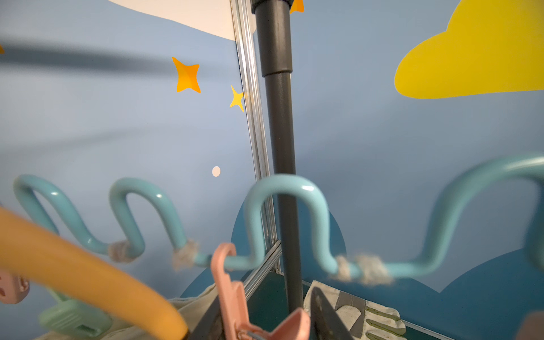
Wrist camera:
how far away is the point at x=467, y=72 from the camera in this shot 11.6 inches.
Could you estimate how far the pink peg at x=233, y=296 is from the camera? 3.4 inches.
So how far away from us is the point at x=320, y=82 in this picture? 16.4 inches.
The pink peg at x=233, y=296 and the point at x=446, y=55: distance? 17.3 inches.
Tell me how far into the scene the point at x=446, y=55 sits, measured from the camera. 11.8 inches.
